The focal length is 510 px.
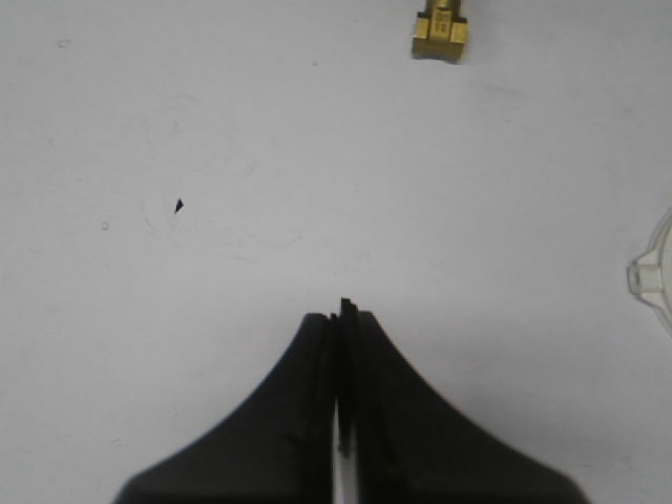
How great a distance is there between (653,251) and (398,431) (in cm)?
31.6

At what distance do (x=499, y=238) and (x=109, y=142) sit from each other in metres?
0.278

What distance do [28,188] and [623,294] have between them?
0.406 meters

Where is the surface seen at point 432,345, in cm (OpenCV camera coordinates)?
(6.1, 7.5, 33.1)

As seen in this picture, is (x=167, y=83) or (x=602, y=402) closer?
(x=602, y=402)

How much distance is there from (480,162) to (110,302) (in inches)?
10.50

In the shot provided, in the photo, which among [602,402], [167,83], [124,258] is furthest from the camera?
[167,83]

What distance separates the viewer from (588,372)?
1.061ft

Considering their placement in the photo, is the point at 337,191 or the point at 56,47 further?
the point at 56,47

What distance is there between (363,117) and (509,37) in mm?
119

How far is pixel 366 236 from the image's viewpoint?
34.7cm

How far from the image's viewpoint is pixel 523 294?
0.334m

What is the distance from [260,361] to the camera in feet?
1.095

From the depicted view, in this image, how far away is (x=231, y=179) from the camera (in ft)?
1.177

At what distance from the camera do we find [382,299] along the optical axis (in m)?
0.338

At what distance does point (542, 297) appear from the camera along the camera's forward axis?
333 millimetres

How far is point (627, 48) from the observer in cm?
36.2

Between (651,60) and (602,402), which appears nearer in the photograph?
(602,402)

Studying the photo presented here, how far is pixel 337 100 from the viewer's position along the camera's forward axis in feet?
1.202

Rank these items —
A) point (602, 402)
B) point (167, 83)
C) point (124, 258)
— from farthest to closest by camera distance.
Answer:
1. point (167, 83)
2. point (124, 258)
3. point (602, 402)

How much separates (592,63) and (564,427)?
9.61 inches

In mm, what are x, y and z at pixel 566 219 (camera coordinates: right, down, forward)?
(152, -6, 342)

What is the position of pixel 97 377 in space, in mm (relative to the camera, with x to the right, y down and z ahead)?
(-156, 97, 338)
